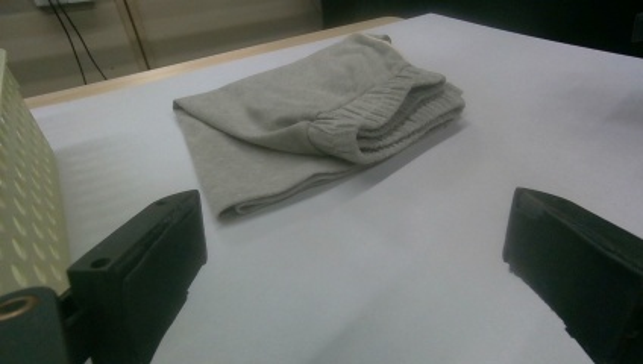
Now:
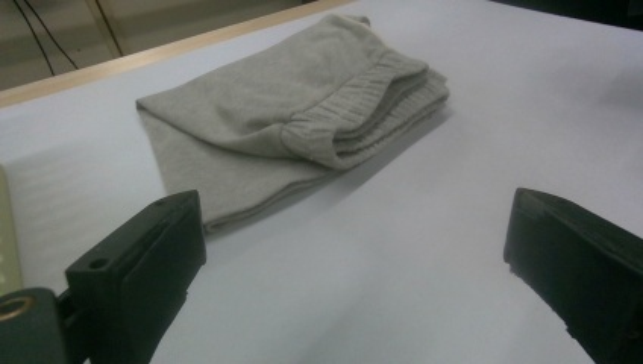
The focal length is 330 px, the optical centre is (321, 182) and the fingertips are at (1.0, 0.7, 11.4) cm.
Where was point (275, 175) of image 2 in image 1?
[300, 167]
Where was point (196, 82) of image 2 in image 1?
[228, 87]
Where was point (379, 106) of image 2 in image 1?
[399, 111]
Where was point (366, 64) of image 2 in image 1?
[387, 75]
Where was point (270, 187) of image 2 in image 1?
[296, 176]
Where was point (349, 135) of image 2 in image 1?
[371, 134]
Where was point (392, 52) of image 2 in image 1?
[411, 66]
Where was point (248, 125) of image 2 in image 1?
[277, 123]
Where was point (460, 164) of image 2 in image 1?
[474, 168]
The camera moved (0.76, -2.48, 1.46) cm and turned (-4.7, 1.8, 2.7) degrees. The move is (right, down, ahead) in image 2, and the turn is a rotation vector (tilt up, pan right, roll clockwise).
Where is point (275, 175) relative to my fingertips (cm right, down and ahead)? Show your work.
Same point in image 1: (300, 167)
Lens distortion: small
Without the rotation = (300, 167) rotated by (4.7, -1.8, -2.7) degrees = (288, 141)
Disparity in y = 141 − 175 = -34 px
Pixels from centre = 141 − 182 = -41 px
Depth = (focal length × move down − pixels from centre × move ahead) ÷ disparity = (330 × (-2.48) − (-41) × 1.46) ÷ (-34) = (-818.4 − (-59.86)) ÷ (-34) = -758.54 ÷ (-34) = 22.3 cm
Right of the camera = (x − centre x) × depth ÷ focal length = (275 − 321) × 22.3 ÷ 330 = -3.1 cm
Down from the camera = (y − centre y) × depth ÷ focal length = (175 − 182) × 22.3 ÷ 330 = -0.5 cm
From the fingertips = (right, down, depth) − fingertips = (-3.1, -0.5, 22.3) − (1.0, 0.7, 11.4) = (-4.1, -1.2, 10.9) cm
Would the fingertips close on that exact spot? no
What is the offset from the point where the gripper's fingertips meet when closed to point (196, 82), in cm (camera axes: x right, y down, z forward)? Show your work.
Same point in image 1: (228, 87)
Lens distortion: small
Without the rotation = (228, 87) rotated by (4.7, -1.8, -2.7) degrees = (209, 61)
Disparity in y = 61 − 82 = -21 px
Pixels from centre = 61 − 182 = -121 px
Depth = (focal length × move down − pixels from centre × move ahead) ÷ disparity = (330 × (-2.48) − (-121) × 1.46) ÷ (-21) = (-818.4 − (-176.66)) ÷ (-21) = -641.74 ÷ (-21) = 30.6 cm
Right of the camera ≈ -11.7 cm
Down from the camera ≈ -9.3 cm
From the fingertips = (right, down, depth) − fingertips = (-11.7, -9.3, 30.6) − (1.0, 0.7, 11.4) = (-12.7, -10.0, 19.2) cm
Would the fingertips close on that exact spot? no
